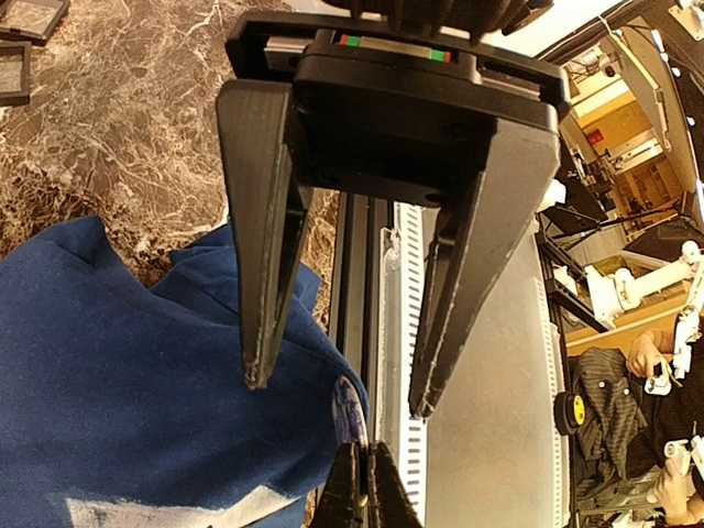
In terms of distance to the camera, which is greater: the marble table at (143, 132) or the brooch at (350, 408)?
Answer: the marble table
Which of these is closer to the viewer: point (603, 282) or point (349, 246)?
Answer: point (349, 246)
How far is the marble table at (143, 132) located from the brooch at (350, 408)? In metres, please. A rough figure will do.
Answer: approximately 0.28 metres
